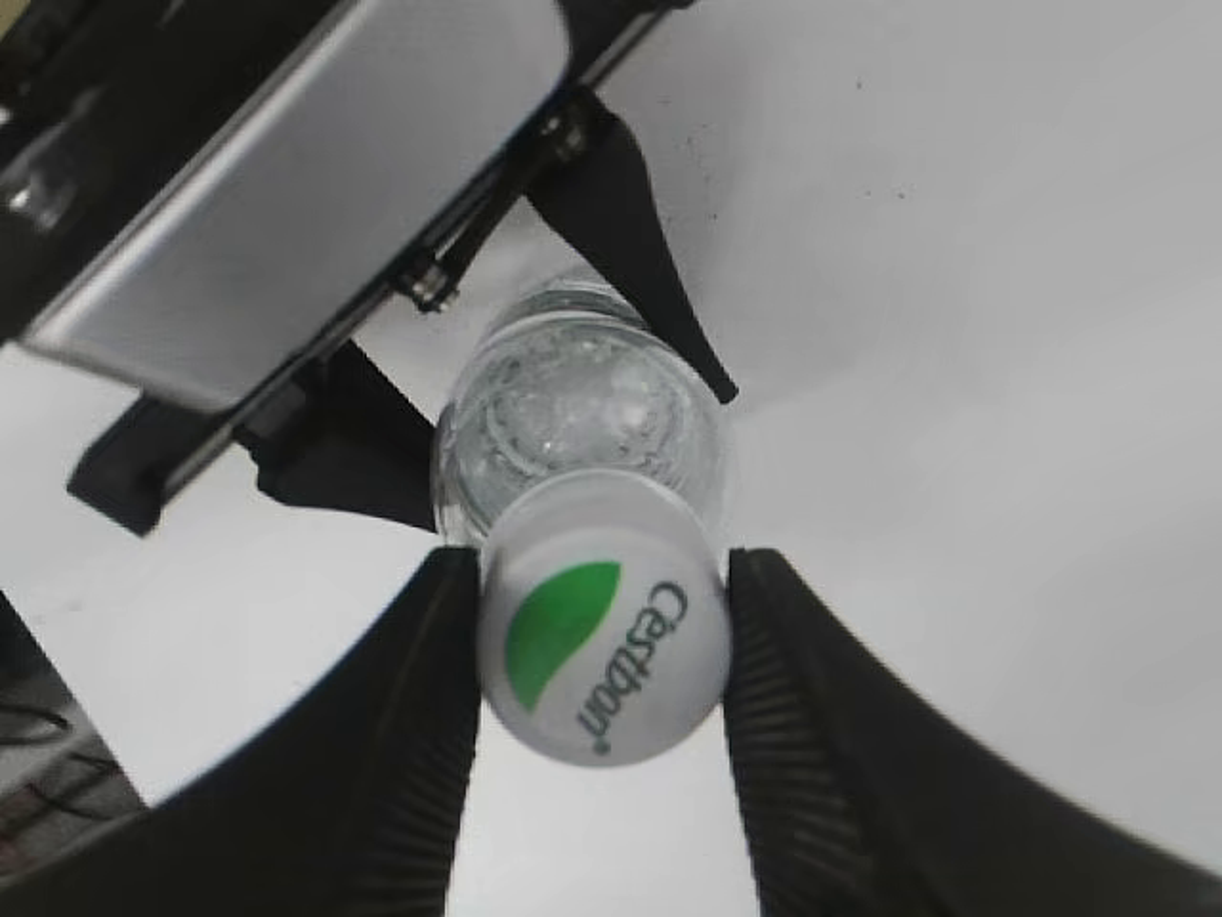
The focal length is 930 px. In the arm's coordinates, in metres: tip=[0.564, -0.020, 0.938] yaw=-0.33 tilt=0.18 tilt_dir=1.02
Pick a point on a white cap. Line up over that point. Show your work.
White cap: at (602, 646)
Where the gripper would land: (606, 620)
Offset right in the image ≈ -0.002 m
Offset up in the image ≈ 0.003 m
Image right, in the arm's axes = (cos(yaw), sin(yaw)) = (cos(-0.33), sin(-0.33)) = (0.946, -0.324)
Image up, in the arm's axes = (-sin(yaw), cos(yaw)) = (0.324, 0.946)
Move = offset right * image right + offset up * image up = -0.002 * (0.946, -0.324) + 0.003 * (0.324, 0.946) = (-0.001, 0.003) m
New position = tip + move = (0.564, -0.020) + (-0.001, 0.003) = (0.563, -0.017) m
Length of the move = sqrt((-0.001)^2 + 0.003^2) = 0.003 m
Lined up already (within 0.02 m)? 0.003 < 0.02, so yes
